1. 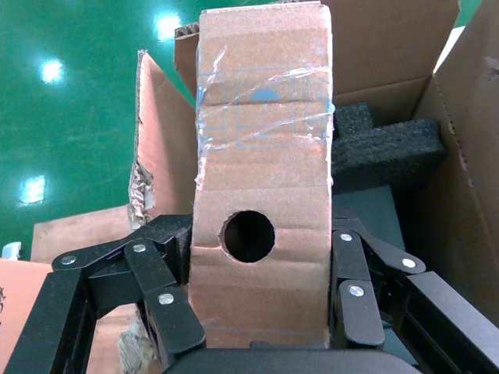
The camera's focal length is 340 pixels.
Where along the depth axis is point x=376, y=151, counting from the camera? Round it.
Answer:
Close to 0.38 m.
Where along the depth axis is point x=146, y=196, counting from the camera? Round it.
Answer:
Maybe 0.27 m.
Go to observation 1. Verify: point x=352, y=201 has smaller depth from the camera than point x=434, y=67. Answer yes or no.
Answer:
no
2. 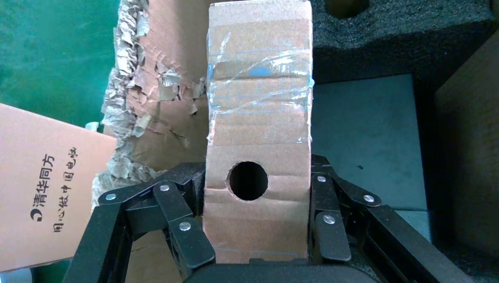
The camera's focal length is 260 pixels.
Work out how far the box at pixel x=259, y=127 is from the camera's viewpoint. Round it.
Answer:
It's roughly 0.13 m from the lens.
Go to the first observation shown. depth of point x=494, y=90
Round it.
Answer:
About 0.29 m from the camera.
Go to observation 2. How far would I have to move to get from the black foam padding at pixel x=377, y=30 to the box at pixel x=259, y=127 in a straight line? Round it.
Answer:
Around 0.23 m, point to point.
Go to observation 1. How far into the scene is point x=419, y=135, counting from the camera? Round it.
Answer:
About 0.38 m.
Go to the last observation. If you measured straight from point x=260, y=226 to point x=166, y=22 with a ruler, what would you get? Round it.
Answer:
0.17 m or so.
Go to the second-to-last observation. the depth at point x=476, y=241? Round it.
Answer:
The camera is 0.35 m from point x=476, y=241.
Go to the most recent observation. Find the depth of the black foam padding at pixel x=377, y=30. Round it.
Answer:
That's 0.28 m.
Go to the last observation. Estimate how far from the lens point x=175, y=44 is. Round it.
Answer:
Approximately 0.21 m.
